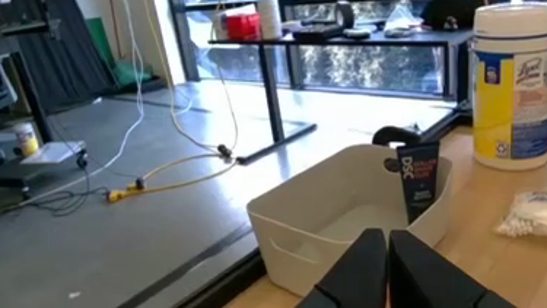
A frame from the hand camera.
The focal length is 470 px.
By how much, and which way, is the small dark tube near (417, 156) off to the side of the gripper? Looks like 2.7 in to the right.
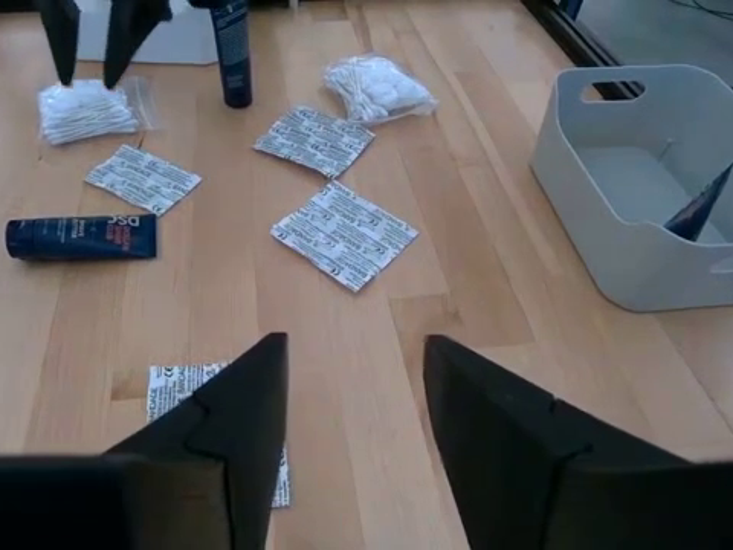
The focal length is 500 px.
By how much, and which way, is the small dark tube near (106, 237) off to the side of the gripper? Looks like 6.6 in to the left.
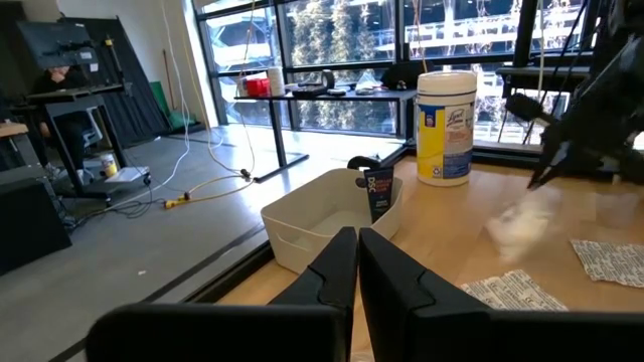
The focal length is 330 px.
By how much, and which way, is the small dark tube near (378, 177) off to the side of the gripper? Looks like 2.7 in to the right.
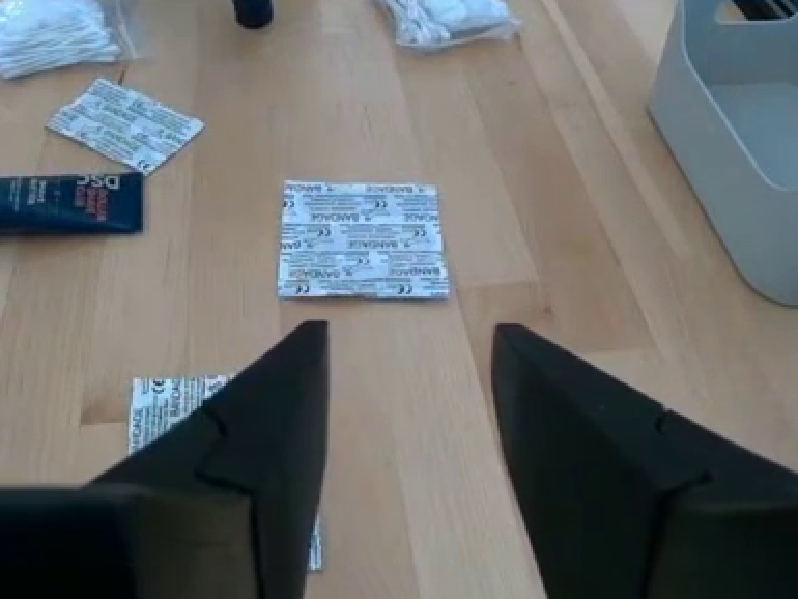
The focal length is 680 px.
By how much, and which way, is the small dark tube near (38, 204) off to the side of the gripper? Looks like 7.2 in to the left.
